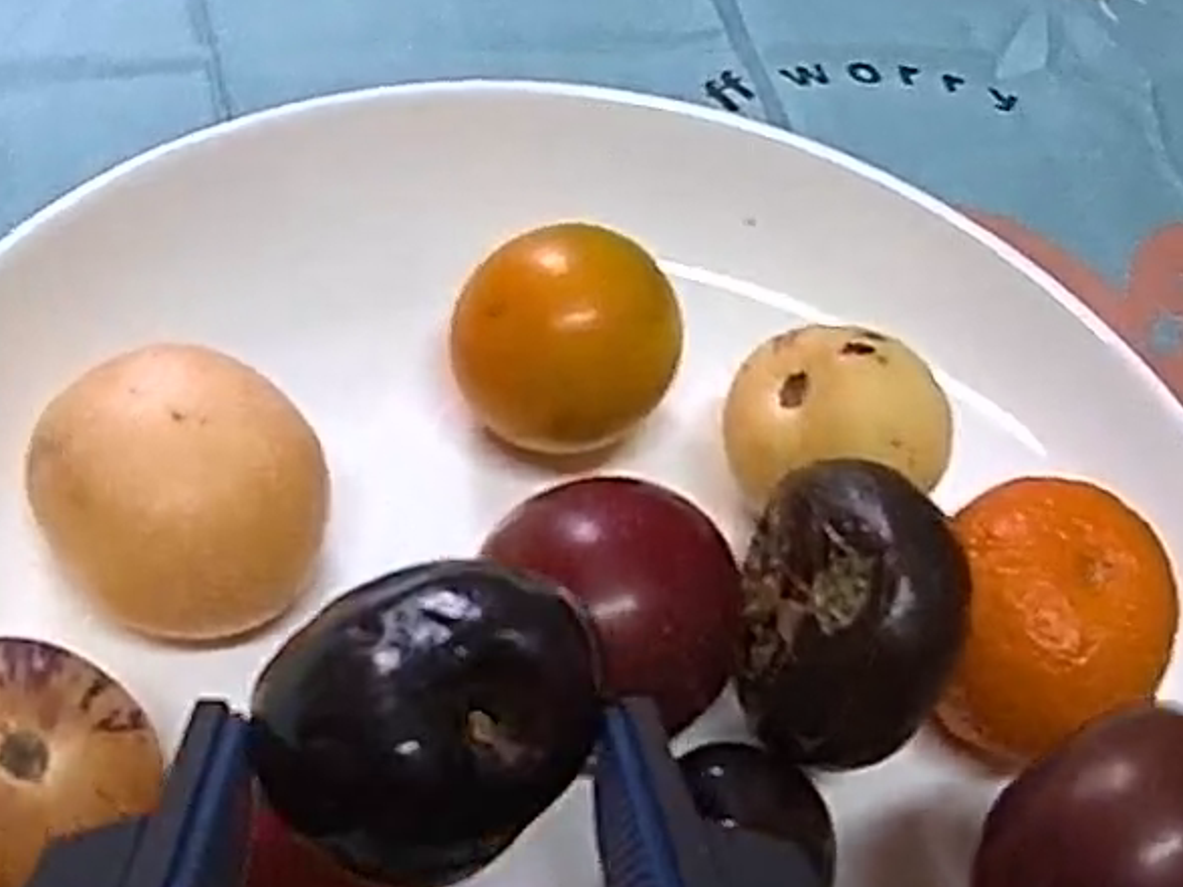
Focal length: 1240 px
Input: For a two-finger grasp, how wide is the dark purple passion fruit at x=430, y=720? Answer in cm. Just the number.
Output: 3.4
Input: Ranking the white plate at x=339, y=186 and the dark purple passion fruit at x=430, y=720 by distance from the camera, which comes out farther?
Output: white plate
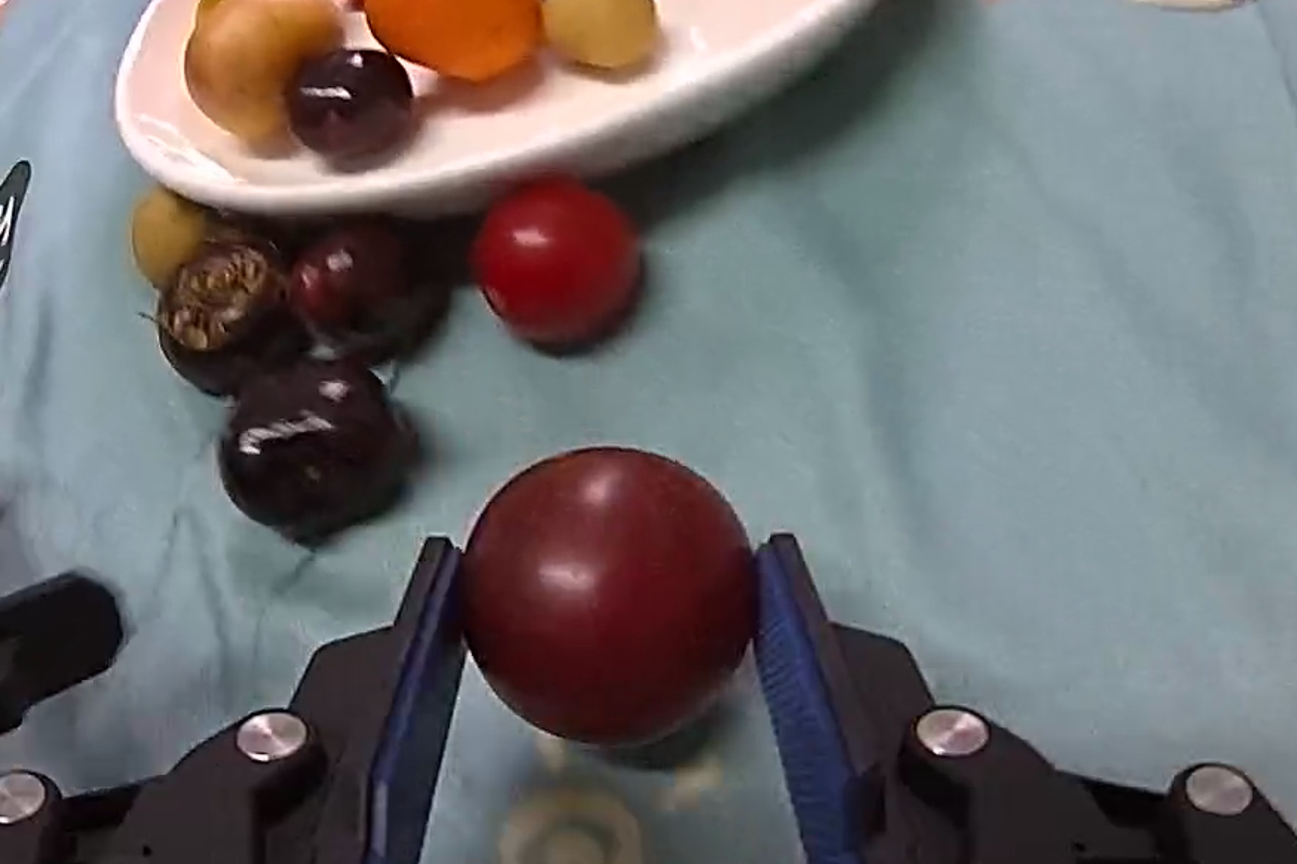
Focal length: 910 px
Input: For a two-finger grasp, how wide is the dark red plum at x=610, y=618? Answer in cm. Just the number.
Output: 3.7
